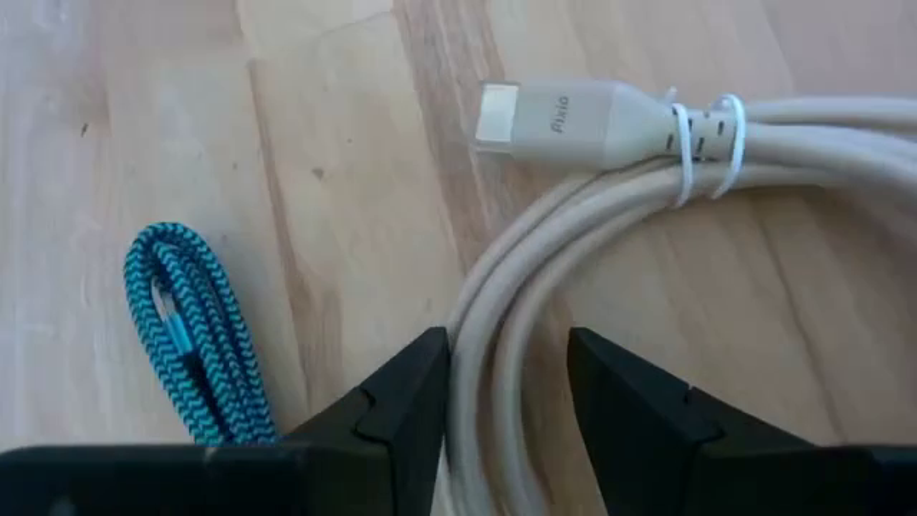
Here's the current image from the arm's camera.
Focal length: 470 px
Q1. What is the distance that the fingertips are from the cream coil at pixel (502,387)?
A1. The gap is 1.4 centimetres.

